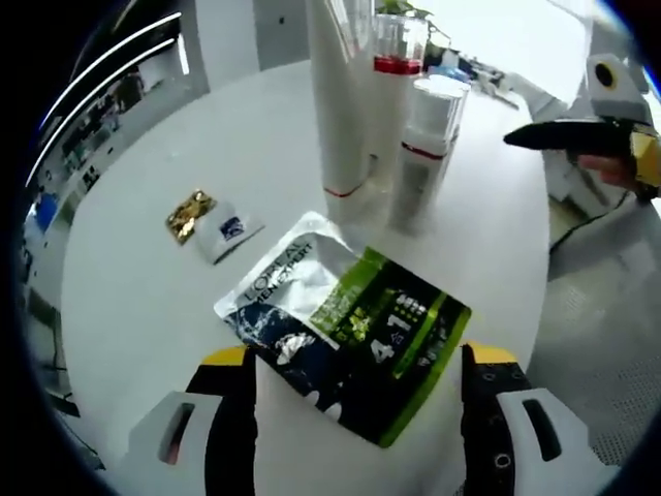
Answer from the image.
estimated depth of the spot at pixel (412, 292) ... 15.1 centimetres
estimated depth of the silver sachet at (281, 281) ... 15.6 centimetres
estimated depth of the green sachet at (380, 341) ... 13.3 centimetres
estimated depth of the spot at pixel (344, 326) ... 13.8 centimetres
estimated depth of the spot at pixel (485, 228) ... 18.8 centimetres
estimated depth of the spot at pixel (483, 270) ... 16.4 centimetres
